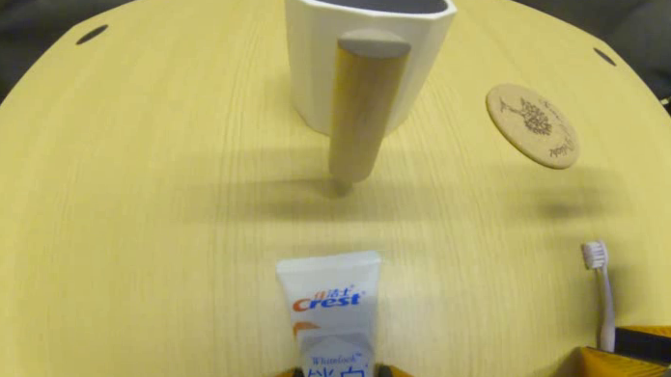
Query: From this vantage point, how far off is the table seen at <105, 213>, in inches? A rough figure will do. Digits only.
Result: 7
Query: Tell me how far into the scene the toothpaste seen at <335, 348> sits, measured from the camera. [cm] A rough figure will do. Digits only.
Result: 12
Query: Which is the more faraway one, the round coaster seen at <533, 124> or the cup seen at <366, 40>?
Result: round coaster
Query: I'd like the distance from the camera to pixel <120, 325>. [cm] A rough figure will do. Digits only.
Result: 13
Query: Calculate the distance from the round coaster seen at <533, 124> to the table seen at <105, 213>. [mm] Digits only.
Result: 332
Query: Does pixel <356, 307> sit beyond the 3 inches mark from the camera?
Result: Yes.
